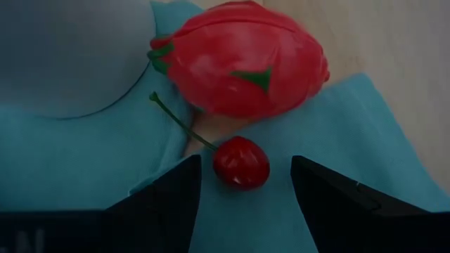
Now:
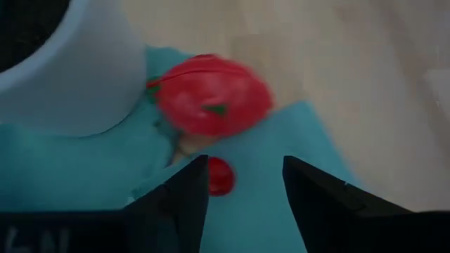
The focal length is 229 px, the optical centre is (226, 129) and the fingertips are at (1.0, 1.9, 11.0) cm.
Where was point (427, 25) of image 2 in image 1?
out of view
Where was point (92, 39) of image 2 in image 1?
out of view
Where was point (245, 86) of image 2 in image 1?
[293, 44]
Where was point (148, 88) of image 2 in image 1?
[155, 50]
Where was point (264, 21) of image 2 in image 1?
out of view
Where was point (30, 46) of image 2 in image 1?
out of view
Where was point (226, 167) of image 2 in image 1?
[261, 156]
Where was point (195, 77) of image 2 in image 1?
[225, 30]
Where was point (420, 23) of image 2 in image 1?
out of view
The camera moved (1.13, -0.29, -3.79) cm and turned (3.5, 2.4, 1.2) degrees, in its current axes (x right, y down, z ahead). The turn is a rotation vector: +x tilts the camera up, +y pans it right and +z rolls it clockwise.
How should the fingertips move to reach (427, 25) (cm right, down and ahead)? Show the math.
Same point in image 1: out of view, so can't triangulate
Depth by eye ~ 18.2 cm
Right of the camera ~ 16.2 cm
Down from the camera ~ -8.3 cm
Offset = (right, down, depth) - fingertips = (16.2, -8.3, 18.2) - (1.0, 1.9, 11.0) = (15.2, -10.2, 7.2) cm
Would closing now pinch that exact spot? no
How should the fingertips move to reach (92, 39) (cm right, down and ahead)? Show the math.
Same point in image 1: out of view, so can't triangulate
Depth by eye ~ 10.4 cm
Right of the camera ~ -6.2 cm
Down from the camera ~ -4.2 cm
Offset = (right, down, depth) - fingertips = (-6.2, -4.2, 10.4) - (1.0, 1.9, 11.0) = (-7.2, -6.1, -0.6) cm
Would closing now pinch that exact spot? no
